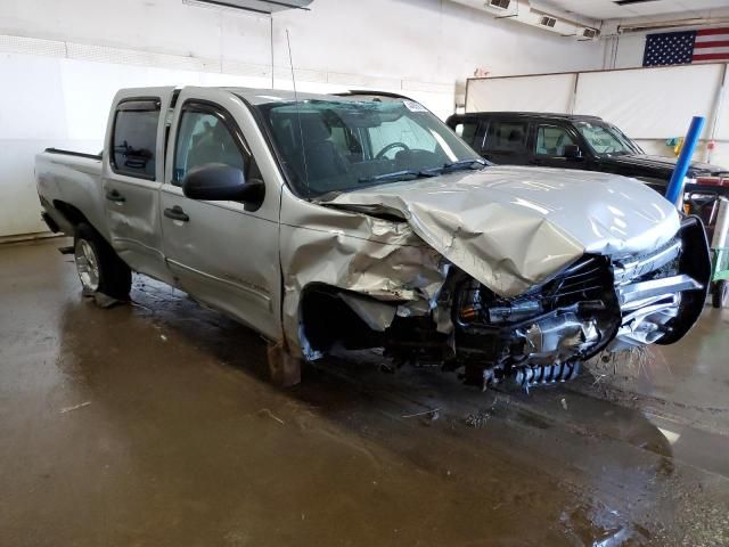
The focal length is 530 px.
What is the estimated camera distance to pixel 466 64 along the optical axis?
1280 cm

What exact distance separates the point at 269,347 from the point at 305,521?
3.86 feet

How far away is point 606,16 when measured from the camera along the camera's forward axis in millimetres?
14477

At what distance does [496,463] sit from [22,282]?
5167mm

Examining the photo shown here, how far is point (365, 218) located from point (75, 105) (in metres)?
6.72

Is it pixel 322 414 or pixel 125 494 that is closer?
pixel 125 494

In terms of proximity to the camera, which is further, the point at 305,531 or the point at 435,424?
the point at 435,424

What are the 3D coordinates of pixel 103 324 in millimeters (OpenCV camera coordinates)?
(-2127, 412, 4324)

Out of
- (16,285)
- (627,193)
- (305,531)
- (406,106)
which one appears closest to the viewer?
(305,531)

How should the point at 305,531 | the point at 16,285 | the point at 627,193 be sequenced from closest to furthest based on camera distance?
the point at 305,531 < the point at 627,193 < the point at 16,285

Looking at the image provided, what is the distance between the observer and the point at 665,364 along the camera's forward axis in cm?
368

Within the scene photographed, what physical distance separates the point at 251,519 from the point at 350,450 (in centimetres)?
62

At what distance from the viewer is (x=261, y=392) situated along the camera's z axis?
323 cm

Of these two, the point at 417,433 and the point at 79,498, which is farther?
the point at 417,433

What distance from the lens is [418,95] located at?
11844 mm

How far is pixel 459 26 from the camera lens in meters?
12.5

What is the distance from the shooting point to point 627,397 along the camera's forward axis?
322 centimetres

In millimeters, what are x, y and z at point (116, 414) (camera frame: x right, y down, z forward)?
(-1396, 793, 2994)

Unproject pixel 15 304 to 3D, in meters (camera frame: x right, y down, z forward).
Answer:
(-3.15, 0.28, 4.79)

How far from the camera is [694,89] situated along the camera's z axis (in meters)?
9.81

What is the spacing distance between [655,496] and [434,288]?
1.35m

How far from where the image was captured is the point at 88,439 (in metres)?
2.75

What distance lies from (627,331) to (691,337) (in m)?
1.96
